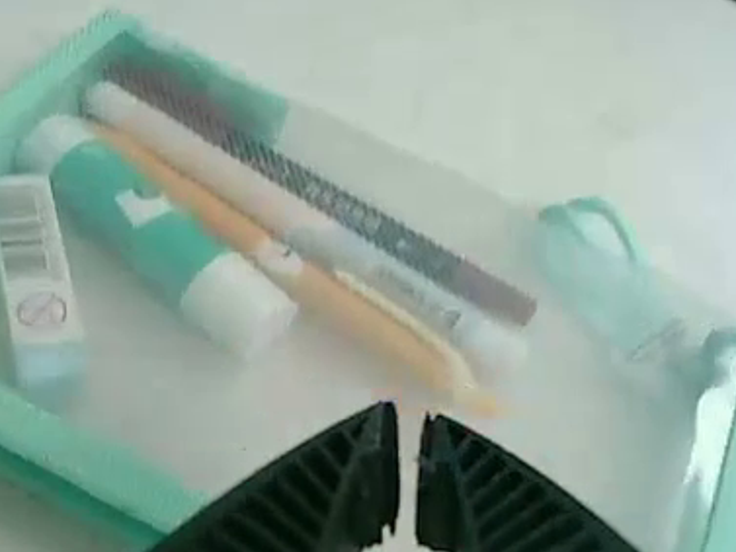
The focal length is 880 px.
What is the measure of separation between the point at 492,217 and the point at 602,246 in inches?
1.59

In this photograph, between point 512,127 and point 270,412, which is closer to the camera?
point 270,412

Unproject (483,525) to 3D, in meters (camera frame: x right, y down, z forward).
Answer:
(0.014, 0.030, 0.106)

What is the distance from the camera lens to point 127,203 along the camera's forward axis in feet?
0.80

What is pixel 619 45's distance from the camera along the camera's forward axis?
1.240 feet

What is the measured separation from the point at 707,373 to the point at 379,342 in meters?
0.11

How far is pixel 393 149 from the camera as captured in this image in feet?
0.99

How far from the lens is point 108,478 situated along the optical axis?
0.20 meters

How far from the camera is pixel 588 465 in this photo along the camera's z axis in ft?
0.80

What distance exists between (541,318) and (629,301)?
1.40 inches

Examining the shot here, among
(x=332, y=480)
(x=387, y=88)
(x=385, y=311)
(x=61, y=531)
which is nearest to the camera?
(x=332, y=480)

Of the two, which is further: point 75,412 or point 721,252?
point 721,252

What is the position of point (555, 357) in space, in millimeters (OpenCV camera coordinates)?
(57, 25, 264)

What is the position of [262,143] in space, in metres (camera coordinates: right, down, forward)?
(-0.033, -0.042, 0.286)

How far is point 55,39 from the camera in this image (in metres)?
0.30

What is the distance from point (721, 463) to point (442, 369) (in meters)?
0.09

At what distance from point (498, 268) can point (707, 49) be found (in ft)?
0.63

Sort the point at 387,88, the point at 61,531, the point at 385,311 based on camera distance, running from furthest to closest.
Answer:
1. the point at 387,88
2. the point at 385,311
3. the point at 61,531

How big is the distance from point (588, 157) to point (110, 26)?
17.1 cm

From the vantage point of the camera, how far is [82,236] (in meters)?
0.25

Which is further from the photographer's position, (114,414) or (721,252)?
(721,252)

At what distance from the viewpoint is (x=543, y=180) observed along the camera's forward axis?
1.025ft

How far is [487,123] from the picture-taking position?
0.32 m
